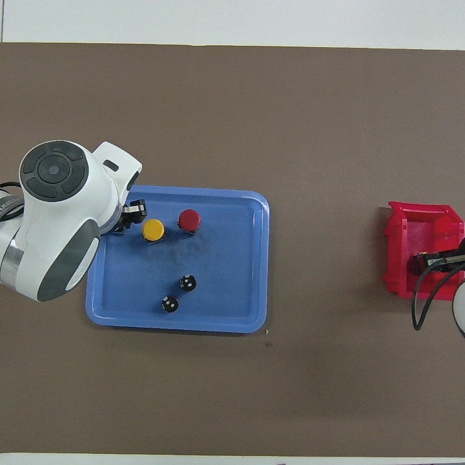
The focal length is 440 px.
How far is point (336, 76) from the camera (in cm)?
89.0
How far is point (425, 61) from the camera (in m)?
0.891
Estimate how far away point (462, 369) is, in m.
0.826
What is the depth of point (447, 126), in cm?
88.2
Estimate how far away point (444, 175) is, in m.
0.873
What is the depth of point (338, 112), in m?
0.883
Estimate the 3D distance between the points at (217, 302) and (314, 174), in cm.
31.7
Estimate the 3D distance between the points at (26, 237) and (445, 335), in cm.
78.1
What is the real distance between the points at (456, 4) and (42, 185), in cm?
94.8
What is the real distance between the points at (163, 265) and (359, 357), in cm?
40.8
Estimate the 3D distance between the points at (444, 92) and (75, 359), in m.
0.894
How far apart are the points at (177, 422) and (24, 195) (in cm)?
55.5
